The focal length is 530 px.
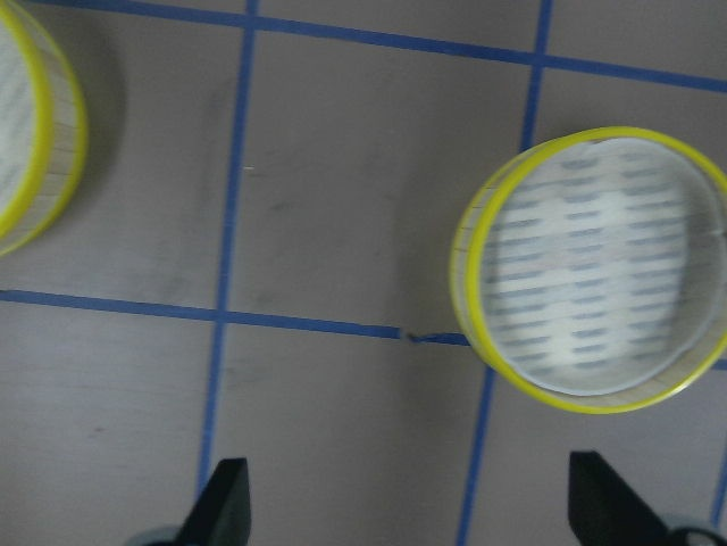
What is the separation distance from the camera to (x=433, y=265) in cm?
45.1

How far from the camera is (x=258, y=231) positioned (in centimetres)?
43.8

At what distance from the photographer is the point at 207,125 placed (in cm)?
42.5

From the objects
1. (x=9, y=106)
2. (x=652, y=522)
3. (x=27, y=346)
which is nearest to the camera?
(x=652, y=522)

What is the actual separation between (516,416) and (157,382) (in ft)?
1.035

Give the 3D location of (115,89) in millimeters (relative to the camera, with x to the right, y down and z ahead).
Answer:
(-204, -144, 418)

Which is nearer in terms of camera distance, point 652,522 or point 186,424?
point 652,522

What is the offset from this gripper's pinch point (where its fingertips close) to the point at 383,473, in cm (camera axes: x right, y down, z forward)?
(0.1, 12.2, 30.9)

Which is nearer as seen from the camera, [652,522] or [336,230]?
[652,522]

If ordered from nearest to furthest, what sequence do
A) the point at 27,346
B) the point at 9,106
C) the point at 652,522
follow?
the point at 652,522
the point at 9,106
the point at 27,346

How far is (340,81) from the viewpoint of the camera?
0.427 m

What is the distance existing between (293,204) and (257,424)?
194 mm

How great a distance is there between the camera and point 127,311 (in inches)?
17.29

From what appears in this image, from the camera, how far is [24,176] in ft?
1.168

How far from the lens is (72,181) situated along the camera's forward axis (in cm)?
41.3

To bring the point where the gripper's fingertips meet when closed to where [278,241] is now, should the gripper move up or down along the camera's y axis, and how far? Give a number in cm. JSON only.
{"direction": "up", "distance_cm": 8.3}

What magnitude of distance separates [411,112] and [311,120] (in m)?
0.083

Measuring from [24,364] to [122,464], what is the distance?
0.387 feet

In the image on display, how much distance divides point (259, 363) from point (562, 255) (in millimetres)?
270

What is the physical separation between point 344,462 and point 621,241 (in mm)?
303

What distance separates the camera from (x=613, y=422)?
47.8 cm

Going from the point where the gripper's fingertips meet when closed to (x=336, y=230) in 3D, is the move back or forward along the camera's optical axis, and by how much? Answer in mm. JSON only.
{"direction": "forward", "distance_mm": 282}

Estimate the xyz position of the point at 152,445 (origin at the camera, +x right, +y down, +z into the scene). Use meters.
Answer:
(-0.188, 0.152, 0.454)

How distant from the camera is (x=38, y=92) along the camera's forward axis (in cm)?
35.5

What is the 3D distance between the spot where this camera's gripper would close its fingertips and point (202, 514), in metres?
0.065

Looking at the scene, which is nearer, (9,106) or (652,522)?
(652,522)

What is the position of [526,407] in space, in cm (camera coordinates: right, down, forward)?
(14.0, 12.4, 47.1)
